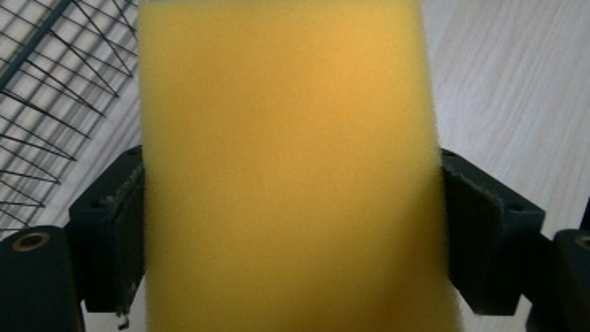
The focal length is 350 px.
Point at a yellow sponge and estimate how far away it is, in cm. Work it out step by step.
Position in the image: (295, 211)
Edges: (146, 167), (438, 159)
Size in the image = √((438 − 146)² + (167 − 159)²) = 292 px
True size ≈ 6.9 cm
Depth = focal length × true size ÷ size in the image = 350 × 6.9 ÷ 292 = 8.3 cm
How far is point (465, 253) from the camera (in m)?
0.075
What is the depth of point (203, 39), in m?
0.080
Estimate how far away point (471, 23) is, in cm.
20.9
